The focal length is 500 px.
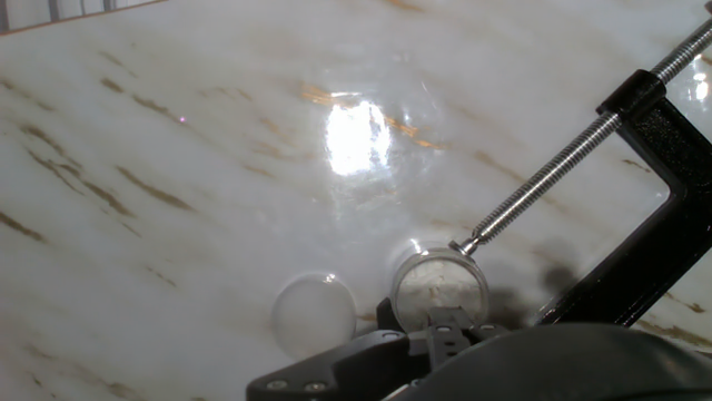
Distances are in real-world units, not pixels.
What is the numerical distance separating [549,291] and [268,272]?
0.22 meters

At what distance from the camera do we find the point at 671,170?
0.38 m

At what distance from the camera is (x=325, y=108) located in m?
0.40

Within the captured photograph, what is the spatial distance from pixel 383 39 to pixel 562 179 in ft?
0.59

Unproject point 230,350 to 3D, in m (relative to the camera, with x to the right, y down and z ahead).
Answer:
(-0.106, 0.119, 0.406)

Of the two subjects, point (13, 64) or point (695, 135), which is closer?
point (695, 135)

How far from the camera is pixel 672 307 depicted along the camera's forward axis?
39.2 cm

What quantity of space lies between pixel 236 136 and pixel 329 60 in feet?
0.32

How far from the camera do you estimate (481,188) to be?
1.303 feet

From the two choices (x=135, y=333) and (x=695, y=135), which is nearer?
(x=695, y=135)

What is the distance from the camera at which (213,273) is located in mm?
407

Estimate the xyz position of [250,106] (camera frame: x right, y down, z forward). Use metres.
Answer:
(-0.090, -0.077, 0.405)

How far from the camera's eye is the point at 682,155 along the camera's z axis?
1.251 feet

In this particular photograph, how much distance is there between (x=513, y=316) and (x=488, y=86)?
7.18 inches

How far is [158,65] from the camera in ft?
1.34

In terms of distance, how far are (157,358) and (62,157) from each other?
0.18 m

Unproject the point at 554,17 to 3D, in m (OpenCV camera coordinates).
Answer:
(0.149, -0.145, 0.395)

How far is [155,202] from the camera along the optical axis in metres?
0.41

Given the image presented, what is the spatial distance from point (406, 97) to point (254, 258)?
0.583ft

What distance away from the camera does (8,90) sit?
414 millimetres
